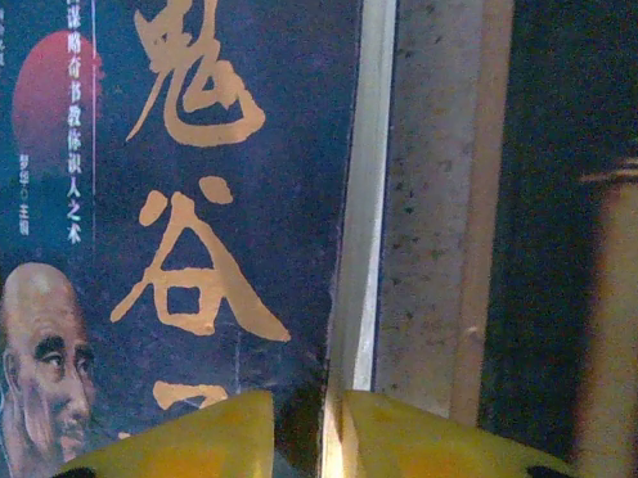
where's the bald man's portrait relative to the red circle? Below it
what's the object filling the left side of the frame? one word Book
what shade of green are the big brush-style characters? They aren't green, the big characters are gold.
Which is nearest the camera out of pixel (600,468) and pixel (41,79)? pixel (600,468)
Camera distance of the point @ (580,238)? about 88 millimeters
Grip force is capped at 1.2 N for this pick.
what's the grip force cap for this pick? The grip force cap is 1.2 N.
